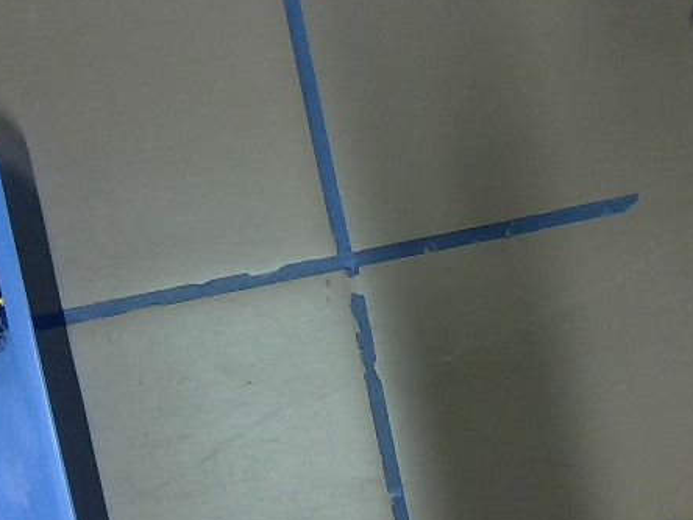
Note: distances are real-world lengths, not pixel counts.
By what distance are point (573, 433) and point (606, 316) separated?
0.258ft

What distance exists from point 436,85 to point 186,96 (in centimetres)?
15.3

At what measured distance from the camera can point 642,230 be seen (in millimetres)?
445

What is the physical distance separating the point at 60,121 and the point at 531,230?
29.9 cm

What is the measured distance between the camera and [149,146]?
1.491 feet

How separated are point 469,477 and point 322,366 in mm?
120

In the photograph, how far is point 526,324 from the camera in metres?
0.453

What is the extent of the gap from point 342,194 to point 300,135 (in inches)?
1.75

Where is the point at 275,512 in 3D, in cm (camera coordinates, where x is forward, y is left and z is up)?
(47.1, 4.6, -16.5)

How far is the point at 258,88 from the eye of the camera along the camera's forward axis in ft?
1.471

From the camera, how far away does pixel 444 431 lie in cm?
46.1

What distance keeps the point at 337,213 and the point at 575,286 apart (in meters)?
0.156

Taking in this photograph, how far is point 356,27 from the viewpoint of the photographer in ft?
1.451

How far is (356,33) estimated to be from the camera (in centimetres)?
44.3

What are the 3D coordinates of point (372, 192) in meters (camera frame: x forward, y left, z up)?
(0.450, -0.016, 0.042)

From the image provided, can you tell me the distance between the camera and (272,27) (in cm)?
44.5

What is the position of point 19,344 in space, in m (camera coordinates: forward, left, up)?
(0.440, 0.195, -0.050)

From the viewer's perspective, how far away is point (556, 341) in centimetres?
45.3
